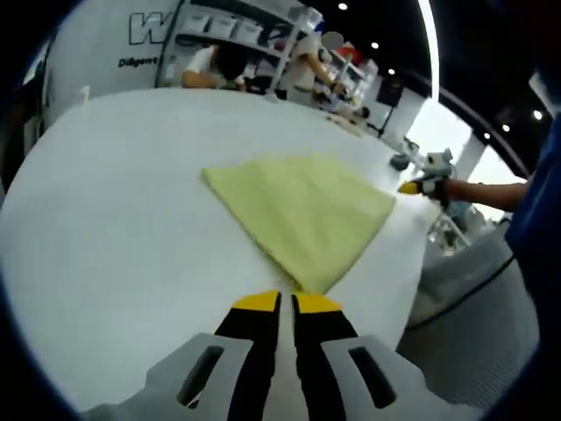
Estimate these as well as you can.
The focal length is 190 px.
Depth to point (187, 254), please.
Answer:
15.6 centimeters or so.
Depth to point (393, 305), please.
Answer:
18.8 centimeters or so.
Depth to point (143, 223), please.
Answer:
15.6 centimeters or so.
